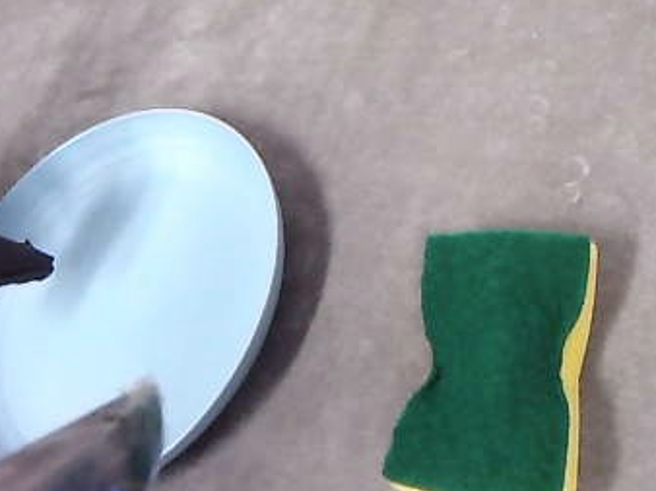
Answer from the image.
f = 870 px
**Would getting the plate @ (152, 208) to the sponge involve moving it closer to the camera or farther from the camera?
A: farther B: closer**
B

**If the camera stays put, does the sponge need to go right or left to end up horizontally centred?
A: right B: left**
B

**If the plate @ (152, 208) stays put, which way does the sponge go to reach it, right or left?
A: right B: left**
B

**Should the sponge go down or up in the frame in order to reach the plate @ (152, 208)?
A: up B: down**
A

